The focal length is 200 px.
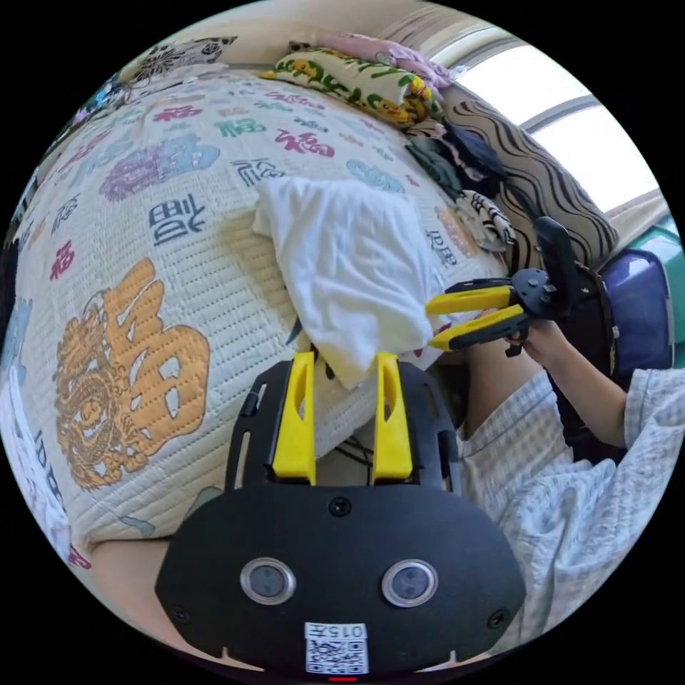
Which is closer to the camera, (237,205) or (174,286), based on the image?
(174,286)

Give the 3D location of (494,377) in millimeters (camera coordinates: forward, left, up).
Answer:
(315, -280, -50)

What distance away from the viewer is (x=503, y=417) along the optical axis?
25.4cm

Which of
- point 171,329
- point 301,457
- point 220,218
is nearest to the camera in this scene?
point 301,457

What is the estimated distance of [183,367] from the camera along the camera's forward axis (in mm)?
121

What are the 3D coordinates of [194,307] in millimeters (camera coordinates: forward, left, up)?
(135, 124, 36)

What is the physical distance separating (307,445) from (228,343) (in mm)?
116

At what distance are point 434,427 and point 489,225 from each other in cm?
65.4

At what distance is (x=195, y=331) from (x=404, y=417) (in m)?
0.159

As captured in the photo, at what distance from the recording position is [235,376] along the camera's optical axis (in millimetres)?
140

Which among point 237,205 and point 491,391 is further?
point 491,391

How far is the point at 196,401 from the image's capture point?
0.120 meters

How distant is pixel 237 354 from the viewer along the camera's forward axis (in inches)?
5.72

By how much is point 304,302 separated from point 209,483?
0.558ft

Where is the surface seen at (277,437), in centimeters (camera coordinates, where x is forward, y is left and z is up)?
(7.1, 2.6, -3.4)

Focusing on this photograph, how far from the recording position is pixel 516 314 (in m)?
0.152

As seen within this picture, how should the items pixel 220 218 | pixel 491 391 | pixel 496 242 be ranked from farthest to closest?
pixel 496 242 → pixel 491 391 → pixel 220 218

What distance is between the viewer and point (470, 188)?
19.52 inches

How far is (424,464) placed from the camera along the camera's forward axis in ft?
0.200

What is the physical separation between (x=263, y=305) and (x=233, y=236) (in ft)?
0.268

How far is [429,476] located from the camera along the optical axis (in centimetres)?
5.7

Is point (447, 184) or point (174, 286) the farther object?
point (447, 184)

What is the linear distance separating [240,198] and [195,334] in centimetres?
16.4
